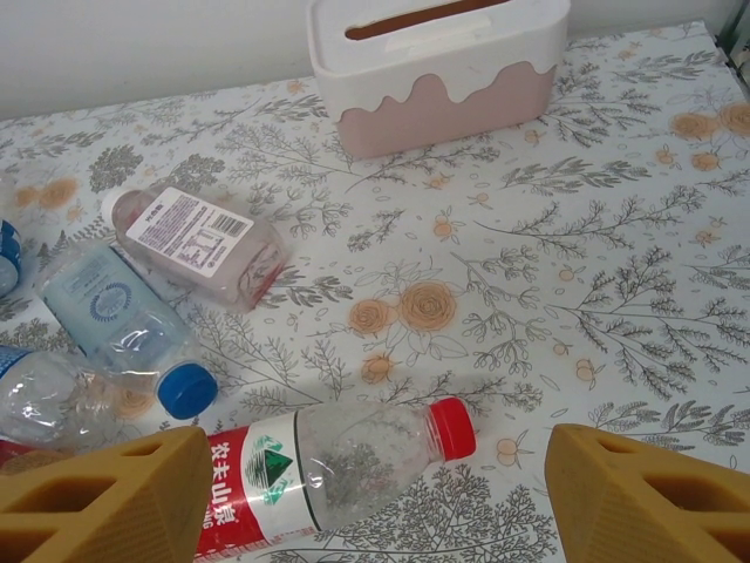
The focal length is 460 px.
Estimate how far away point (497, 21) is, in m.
0.33
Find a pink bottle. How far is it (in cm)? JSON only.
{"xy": [225, 255], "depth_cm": 31.9}
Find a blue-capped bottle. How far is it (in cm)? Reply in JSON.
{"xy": [129, 333], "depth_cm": 28.8}
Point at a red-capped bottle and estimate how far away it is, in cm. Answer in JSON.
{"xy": [306, 472], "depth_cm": 21.8}
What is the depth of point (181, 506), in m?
0.08
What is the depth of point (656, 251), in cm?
31.1
